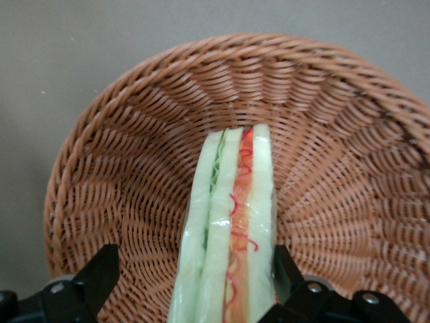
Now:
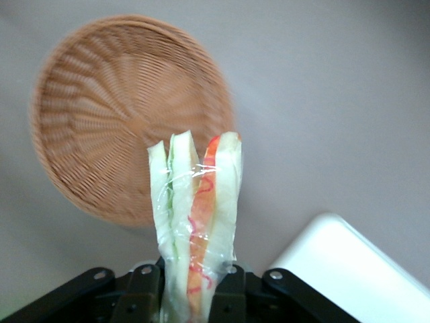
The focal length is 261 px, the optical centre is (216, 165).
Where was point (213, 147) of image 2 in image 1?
moved
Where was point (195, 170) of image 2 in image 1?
moved
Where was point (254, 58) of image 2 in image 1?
out of view
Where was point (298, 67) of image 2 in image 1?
out of view
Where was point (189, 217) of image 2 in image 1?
moved
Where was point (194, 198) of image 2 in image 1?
moved
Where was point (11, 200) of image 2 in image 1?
out of view
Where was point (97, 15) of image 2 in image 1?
[220, 12]
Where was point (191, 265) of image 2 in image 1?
moved
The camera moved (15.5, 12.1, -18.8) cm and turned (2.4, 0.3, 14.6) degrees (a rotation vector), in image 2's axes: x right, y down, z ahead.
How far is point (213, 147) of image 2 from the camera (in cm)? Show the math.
Match in image 1: it moved, so can't triangulate
Depth by eye ≈ 13.9 cm
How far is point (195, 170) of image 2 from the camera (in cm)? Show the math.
Match in image 1: it moved, so can't triangulate
Depth by eye ≈ 13.5 cm
